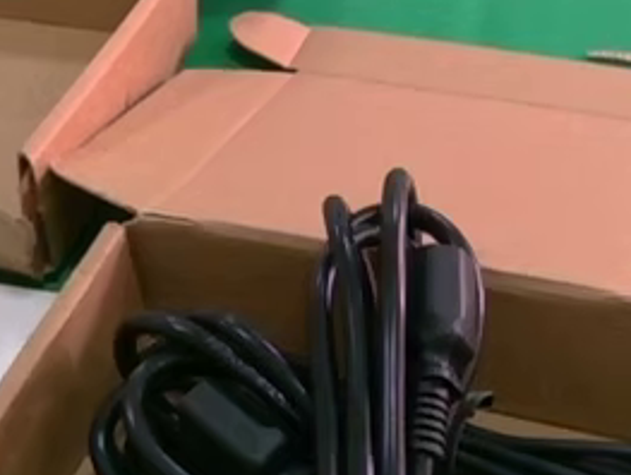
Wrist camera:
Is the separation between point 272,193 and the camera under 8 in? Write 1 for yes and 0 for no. 0
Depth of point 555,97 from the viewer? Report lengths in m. around 0.438 m
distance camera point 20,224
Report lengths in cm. around 33.0 cm
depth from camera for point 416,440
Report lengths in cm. around 21.1 cm
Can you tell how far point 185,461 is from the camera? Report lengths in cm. around 27.2 cm
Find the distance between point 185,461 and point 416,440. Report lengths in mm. around 88 mm
